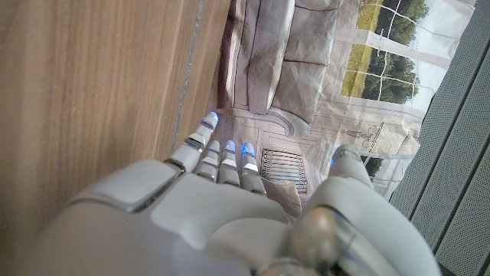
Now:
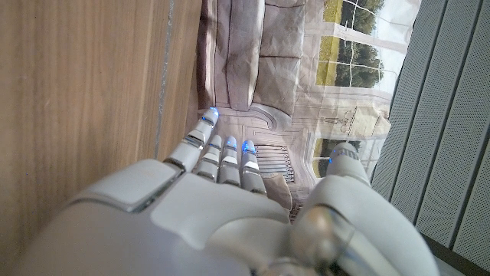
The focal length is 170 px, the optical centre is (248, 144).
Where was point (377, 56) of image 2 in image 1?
[413, 69]
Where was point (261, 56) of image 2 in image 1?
[285, 60]
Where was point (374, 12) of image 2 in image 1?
[415, 21]
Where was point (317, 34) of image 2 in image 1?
[348, 41]
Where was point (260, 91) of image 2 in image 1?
[280, 96]
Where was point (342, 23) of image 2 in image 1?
[377, 31]
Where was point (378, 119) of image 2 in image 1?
[406, 138]
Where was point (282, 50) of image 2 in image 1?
[308, 55]
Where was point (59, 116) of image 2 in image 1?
[84, 122]
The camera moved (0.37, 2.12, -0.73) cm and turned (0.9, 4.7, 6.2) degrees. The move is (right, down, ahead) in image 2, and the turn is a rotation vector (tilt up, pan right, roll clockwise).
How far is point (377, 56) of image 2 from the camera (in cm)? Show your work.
Match in image 1: (413, 69)
Lens distortion: small, but non-square pixels can throw off triangulation
Depth ~ 63.8 cm
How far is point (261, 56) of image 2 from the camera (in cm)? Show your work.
Match in image 1: (285, 60)
Lens distortion: small, but non-square pixels can throw off triangulation
Depth ~ 61.1 cm
